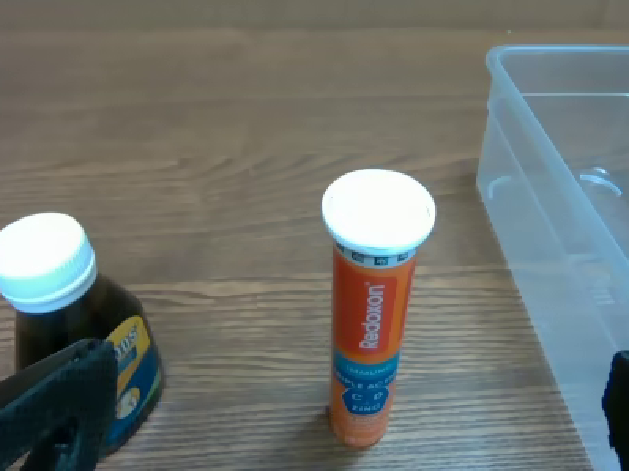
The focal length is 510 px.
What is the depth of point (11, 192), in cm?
34.8
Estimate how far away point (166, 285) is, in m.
0.293
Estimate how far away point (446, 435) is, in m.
0.235
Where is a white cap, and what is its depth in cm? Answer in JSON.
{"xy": [40, 255], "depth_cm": 16.5}
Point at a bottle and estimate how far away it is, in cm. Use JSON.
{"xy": [71, 304], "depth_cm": 17.6}
